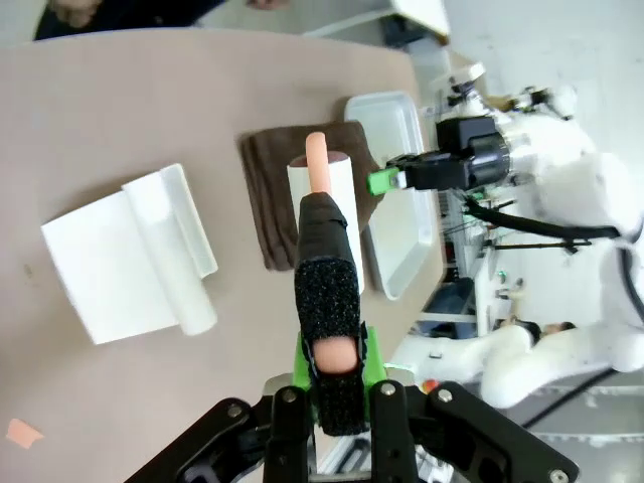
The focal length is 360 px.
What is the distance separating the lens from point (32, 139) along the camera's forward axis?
198 millimetres

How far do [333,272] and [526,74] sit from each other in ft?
12.90

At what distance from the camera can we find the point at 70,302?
0.757 feet

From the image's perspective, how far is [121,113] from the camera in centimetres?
26.2

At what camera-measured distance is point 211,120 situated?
1.135 feet

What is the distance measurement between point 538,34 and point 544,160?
11.708ft

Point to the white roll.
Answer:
[343, 186]

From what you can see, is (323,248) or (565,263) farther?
(565,263)

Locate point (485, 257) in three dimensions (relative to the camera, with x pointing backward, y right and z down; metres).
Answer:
(-2.263, 1.038, -0.023)

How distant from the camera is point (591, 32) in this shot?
2321 millimetres

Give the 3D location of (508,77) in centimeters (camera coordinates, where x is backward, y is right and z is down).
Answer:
(-307.5, 183.0, -186.2)

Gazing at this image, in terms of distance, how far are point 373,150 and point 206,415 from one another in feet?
2.02

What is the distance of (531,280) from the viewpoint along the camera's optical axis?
3391 mm

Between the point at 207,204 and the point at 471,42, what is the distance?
3.90m

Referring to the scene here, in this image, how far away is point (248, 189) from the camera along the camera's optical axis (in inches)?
15.43

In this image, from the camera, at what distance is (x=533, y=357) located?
74.3 cm

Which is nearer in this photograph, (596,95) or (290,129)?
(290,129)
